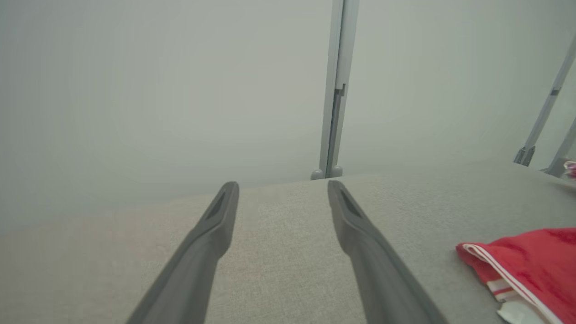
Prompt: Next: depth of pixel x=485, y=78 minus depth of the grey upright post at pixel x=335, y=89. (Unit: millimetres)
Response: About 122 mm.

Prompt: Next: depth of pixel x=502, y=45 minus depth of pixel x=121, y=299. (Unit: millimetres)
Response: About 552 mm.

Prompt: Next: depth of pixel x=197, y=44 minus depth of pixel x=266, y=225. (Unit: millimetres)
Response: About 210 mm.

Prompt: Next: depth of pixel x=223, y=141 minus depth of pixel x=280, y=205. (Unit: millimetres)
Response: About 265 mm.

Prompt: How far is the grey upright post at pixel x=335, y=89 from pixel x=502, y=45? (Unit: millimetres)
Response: About 639 mm.

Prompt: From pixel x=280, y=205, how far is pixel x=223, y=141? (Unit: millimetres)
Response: About 332 mm.

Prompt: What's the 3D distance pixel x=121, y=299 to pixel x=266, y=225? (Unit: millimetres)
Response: About 166 mm.

